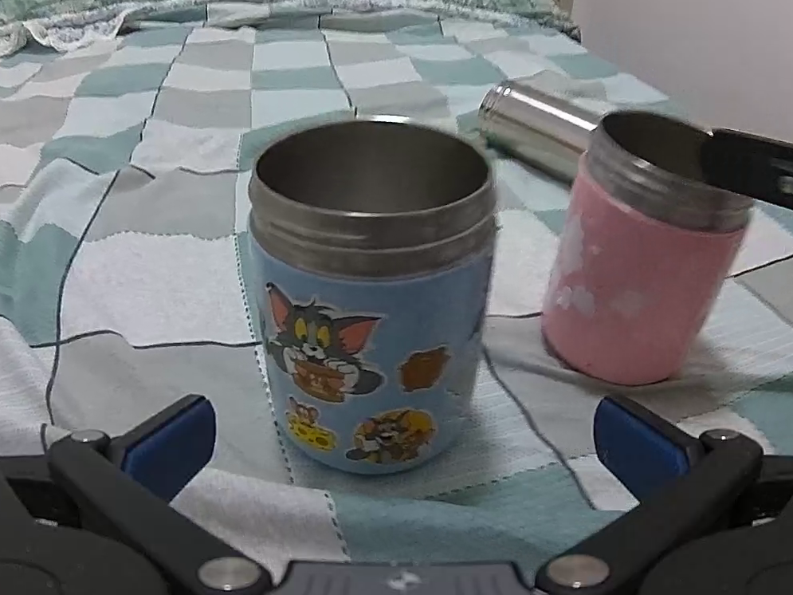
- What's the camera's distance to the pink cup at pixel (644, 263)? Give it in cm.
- Approx. 22.6 centimetres
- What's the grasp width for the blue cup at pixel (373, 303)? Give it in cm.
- Approx. 7.6 centimetres
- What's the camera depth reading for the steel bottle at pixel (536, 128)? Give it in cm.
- Approx. 46.9 centimetres
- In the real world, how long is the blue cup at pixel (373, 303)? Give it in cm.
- Approx. 12.9 centimetres
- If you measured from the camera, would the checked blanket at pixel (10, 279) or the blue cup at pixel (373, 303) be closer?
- The blue cup
